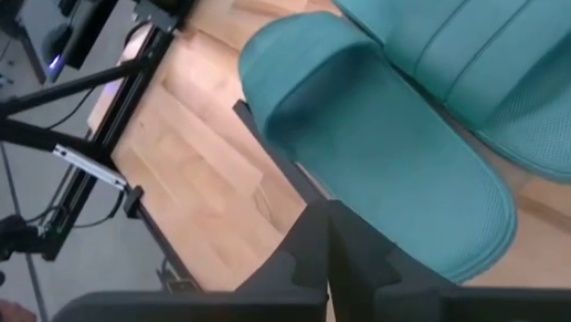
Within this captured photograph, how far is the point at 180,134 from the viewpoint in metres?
0.663

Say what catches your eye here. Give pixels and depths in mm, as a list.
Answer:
- teal slides (387, 148): 233 mm

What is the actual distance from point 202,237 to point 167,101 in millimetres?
303

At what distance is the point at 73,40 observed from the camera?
0.951 m

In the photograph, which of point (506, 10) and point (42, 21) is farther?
point (42, 21)

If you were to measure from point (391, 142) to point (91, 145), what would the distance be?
2.397ft

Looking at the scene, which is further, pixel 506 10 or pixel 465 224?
pixel 465 224

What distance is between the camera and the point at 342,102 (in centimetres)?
25.7

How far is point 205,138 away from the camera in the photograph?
0.616 meters

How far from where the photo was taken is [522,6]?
17.0 centimetres

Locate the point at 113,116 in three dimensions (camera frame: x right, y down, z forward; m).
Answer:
(-0.385, -0.099, 0.807)

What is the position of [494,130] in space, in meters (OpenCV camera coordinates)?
(0.115, -0.017, 0.194)

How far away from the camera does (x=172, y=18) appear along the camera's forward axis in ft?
2.404

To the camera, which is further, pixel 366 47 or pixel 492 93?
pixel 366 47

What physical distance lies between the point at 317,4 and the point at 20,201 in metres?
3.948

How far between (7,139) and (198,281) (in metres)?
0.453

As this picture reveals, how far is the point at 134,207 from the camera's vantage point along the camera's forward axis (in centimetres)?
69.3

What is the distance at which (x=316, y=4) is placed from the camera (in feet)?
1.751
